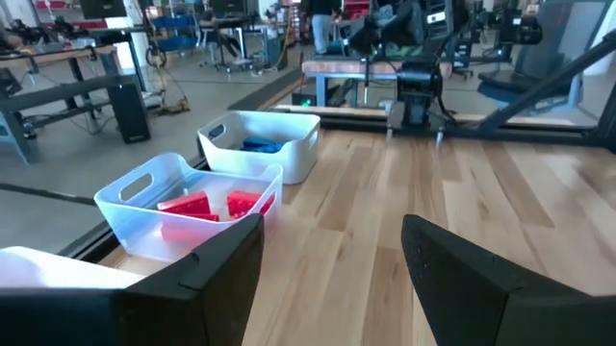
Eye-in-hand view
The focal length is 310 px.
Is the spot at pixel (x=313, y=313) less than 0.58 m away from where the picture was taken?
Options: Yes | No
Yes
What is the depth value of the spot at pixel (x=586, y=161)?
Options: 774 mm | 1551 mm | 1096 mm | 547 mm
547 mm
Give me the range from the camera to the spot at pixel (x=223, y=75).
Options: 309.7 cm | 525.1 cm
525.1 cm
